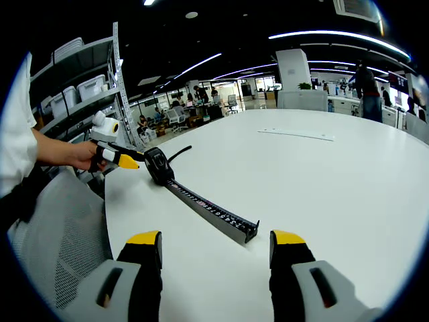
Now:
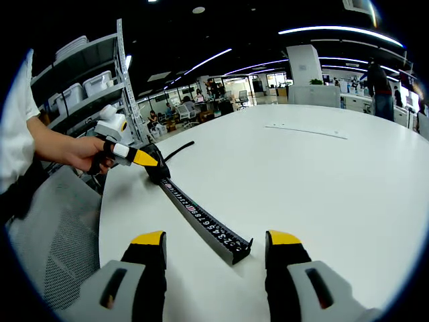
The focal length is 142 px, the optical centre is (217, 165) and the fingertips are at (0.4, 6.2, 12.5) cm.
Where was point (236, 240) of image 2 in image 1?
[245, 224]
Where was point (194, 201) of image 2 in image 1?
[202, 197]
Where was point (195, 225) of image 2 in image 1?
[207, 217]
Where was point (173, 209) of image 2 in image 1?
[182, 206]
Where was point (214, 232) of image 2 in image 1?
[225, 220]
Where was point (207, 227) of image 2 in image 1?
[219, 217]
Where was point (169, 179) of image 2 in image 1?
[174, 180]
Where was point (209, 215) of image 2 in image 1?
[219, 207]
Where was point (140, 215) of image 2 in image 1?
[150, 213]
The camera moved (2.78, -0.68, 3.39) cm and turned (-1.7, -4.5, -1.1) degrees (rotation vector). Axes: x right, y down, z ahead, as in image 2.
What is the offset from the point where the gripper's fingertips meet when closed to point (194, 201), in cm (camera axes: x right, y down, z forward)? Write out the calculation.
In image 1: (202, 197)
Lens distortion: small
With the camera's turn undone = (202, 197) rotated by (1.7, 4.5, 1.1) degrees = (213, 192)
Disparity in x = 213 - 194 = 19 px
Pixels from centre = 213 - 217 = -4 px
Depth = (focal length · move right - pixels from centre · move ahead) / disparity = (142 · 2.78 - (-4) · 3.39) / 19 = (394.76 - (-13.56)) / 19 = 408.32 / 19 = 21.5 cm
Right of the camera ≈ -3.7 cm
Down from the camera ≈ 5.6 cm
From the fingertips = (right, down, depth) - fingertips = (-3.7, 5.6, 21.5) - (0.4, 6.2, 12.5) = (-4.1, -0.6, 9.0) cm
Between the fingers? no
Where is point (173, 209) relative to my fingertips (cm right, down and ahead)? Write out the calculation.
In image 1: (182, 206)
Lens distortion: too large to triangulate
Estimated depth ≈ 21.5 cm
Right of the camera ≈ -7.2 cm
Down from the camera ≈ 7.1 cm
From the fingertips = (right, down, depth) - fingertips = (-7.2, 7.1, 21.5) - (0.4, 6.2, 12.5) = (-7.6, 0.9, 9.0) cm
Between the fingers? no
